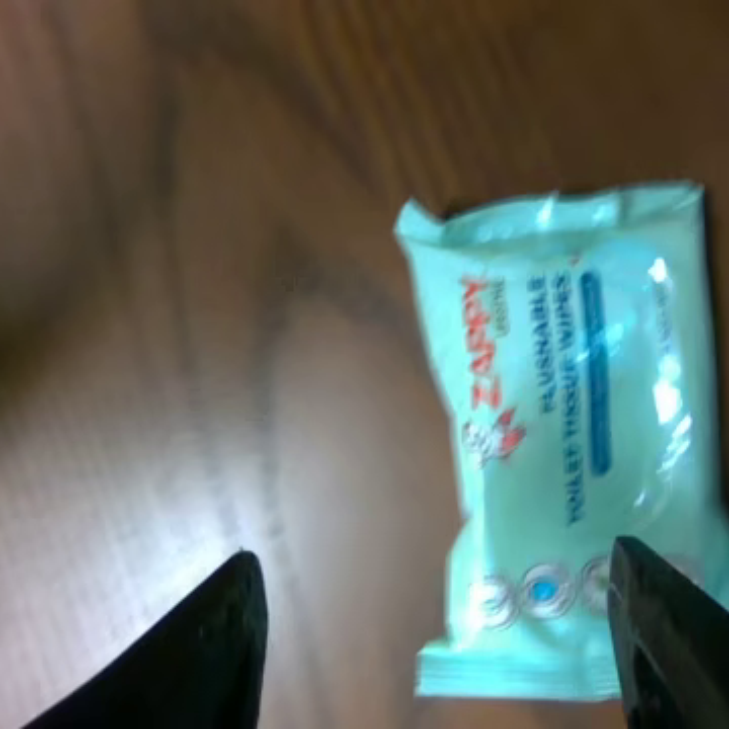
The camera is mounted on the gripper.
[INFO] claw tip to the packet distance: 9.7 cm
